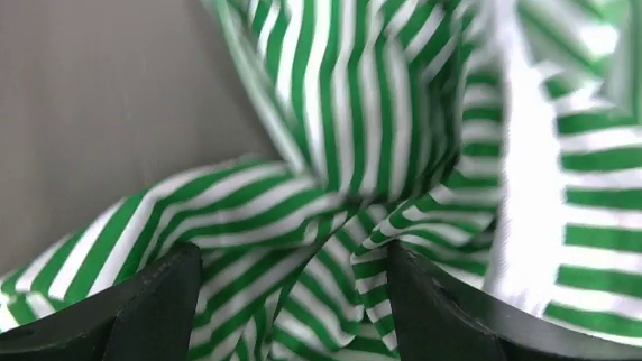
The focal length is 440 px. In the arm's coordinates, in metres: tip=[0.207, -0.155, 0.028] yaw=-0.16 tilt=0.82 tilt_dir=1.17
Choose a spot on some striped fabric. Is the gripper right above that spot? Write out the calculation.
Striped fabric: pixel (354, 27)
Spot straight below the gripper: (291, 253)
Error right in the image ≈ 0.019 m
Error up in the image ≈ 0.074 m
Image right, in the arm's axes = (cos(yaw), sin(yaw)) = (cos(-0.16), sin(-0.16)) = (0.987, -0.159)
Image up, in the arm's axes = (-sin(yaw), cos(yaw)) = (0.159, 0.987)
Move = error right × image right + error up × image up = 0.019 × (0.987, -0.159) + 0.074 × (0.159, 0.987) = (0.031, 0.070) m
New position = tip + move = (0.207, -0.155) + (0.031, 0.070) = (0.238, -0.085) m
Distance to move = √(0.031² + 0.070²) = 0.077 m
Lined up (within 0.02 m)? 0.077 ≥ 0.02, so no
